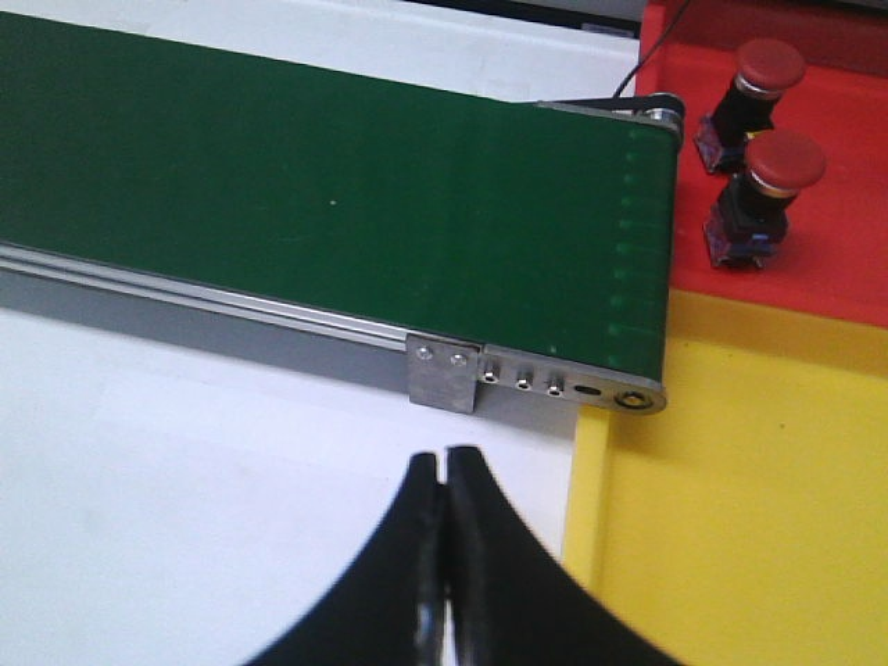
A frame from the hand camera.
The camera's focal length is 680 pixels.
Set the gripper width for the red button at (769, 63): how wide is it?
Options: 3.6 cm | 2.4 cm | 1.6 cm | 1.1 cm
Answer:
3.6 cm
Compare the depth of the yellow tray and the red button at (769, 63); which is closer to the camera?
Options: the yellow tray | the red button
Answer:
the yellow tray
